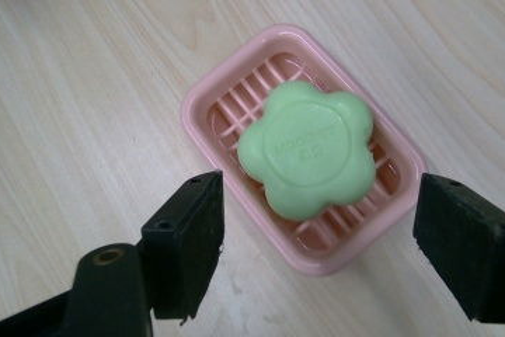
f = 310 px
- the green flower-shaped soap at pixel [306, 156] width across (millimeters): 57
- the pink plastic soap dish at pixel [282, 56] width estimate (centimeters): 8.4
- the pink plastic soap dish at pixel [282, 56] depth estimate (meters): 0.174
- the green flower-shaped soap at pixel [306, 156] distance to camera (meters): 0.133
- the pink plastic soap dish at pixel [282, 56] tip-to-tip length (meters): 0.120
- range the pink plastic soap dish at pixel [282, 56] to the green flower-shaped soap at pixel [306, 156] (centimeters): 7.2
